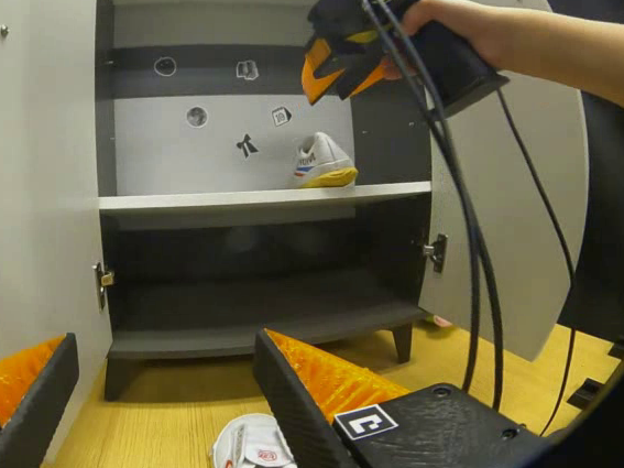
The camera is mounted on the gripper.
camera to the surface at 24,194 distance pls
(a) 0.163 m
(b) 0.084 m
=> (a)
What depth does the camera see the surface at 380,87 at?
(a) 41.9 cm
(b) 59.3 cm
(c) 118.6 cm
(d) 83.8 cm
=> (b)
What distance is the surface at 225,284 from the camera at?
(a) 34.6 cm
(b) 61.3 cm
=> (b)
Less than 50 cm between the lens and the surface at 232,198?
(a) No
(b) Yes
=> (b)
